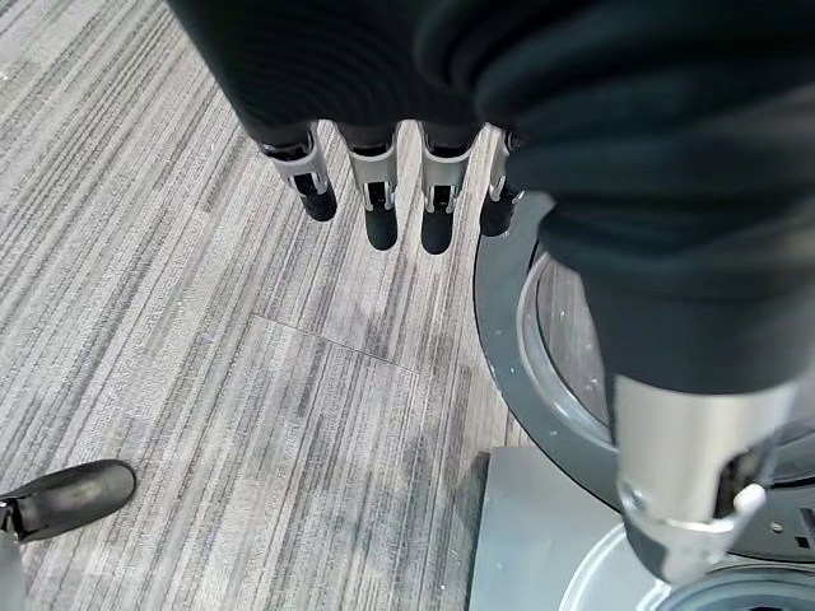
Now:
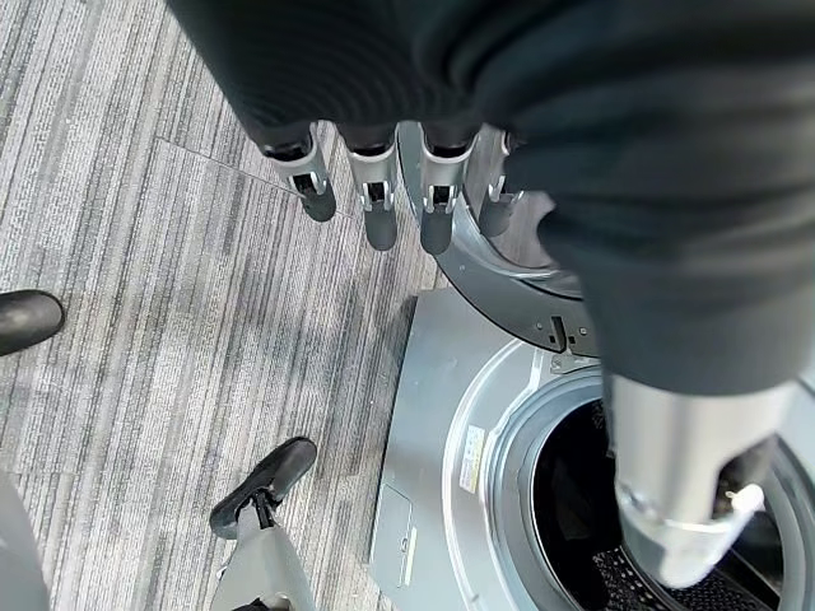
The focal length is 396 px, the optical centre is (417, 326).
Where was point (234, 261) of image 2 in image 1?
[307, 423]
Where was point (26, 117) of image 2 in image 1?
[144, 301]
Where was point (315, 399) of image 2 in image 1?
[378, 583]
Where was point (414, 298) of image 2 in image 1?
[486, 455]
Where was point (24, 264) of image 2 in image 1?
[111, 433]
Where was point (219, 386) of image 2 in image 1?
[276, 567]
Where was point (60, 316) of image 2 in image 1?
[131, 487]
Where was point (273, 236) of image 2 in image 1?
[345, 395]
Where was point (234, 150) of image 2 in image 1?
[318, 321]
